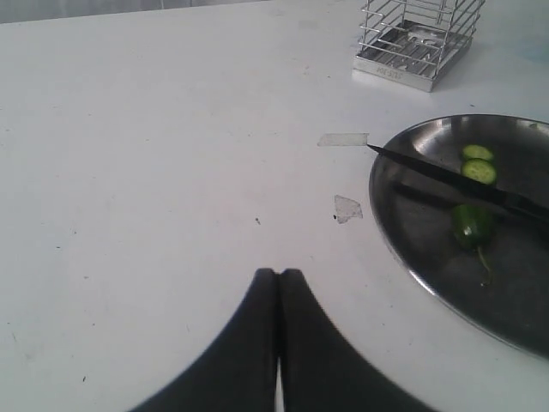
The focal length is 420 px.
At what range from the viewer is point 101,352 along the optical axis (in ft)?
0.77

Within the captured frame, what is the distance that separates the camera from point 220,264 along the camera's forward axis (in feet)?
0.92

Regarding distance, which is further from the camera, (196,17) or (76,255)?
(196,17)

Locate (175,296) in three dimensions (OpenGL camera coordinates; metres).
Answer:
(-0.060, -0.067, -0.261)

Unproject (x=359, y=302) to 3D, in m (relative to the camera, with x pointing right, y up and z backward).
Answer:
(0.053, -0.071, -0.259)

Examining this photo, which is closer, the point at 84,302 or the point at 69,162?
the point at 84,302

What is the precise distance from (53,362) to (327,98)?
345mm

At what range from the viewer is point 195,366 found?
7.2 centimetres

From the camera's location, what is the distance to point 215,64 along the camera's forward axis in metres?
0.52

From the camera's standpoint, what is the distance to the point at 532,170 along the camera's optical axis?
364 millimetres

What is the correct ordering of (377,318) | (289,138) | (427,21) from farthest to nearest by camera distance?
(427,21), (289,138), (377,318)

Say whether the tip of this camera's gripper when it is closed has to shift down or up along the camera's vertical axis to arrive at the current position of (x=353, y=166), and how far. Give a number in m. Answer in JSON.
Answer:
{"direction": "up", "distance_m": 0.050}

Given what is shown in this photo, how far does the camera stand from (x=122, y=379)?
0.22 meters

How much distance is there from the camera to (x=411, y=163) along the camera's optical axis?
0.35 metres

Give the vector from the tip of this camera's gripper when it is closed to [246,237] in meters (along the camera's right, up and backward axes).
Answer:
(-0.021, -0.004, -0.180)

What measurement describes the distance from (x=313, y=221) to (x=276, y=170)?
0.07 meters

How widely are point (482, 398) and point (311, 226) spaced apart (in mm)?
144

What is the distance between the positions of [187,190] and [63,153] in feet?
0.41

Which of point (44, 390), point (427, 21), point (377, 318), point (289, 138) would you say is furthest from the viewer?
point (427, 21)

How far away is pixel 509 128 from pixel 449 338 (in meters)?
0.24

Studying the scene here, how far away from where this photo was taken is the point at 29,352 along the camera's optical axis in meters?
0.23

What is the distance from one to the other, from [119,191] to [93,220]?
33 millimetres

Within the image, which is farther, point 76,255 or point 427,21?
point 427,21

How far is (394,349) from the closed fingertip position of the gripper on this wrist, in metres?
0.15

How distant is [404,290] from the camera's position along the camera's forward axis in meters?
0.27

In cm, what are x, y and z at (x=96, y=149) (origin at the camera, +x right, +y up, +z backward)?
(-15.8, 3.3, -37.9)

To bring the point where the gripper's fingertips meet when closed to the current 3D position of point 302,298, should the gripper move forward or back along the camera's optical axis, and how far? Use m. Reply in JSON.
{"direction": "back", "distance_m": 0.023}
